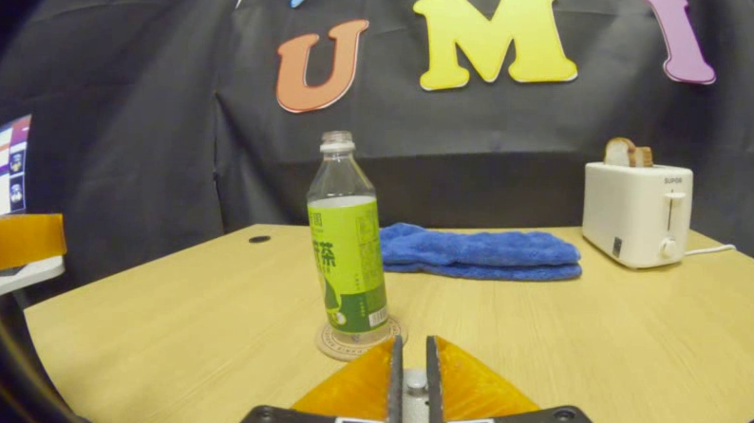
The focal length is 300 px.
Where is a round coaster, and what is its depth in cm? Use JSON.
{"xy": [342, 351], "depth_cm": 23.9}
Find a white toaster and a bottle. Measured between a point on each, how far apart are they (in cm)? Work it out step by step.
White toaster: pixel (637, 196), depth ≈ 34.5 cm
Bottle: pixel (342, 199), depth ≈ 24.1 cm
Gap in the image plane ≈ 37.0 cm
Depth gap = 34.5 − 24.1 = 10.4 cm
Total distance = √(gap in the image plane² + depth gap²) = √(37.0² + 10.4²) = 38.4 cm
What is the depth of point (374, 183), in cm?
72.7
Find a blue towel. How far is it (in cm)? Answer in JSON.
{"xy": [511, 256], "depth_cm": 41.5}
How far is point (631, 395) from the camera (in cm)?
13.8
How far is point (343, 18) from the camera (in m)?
0.713
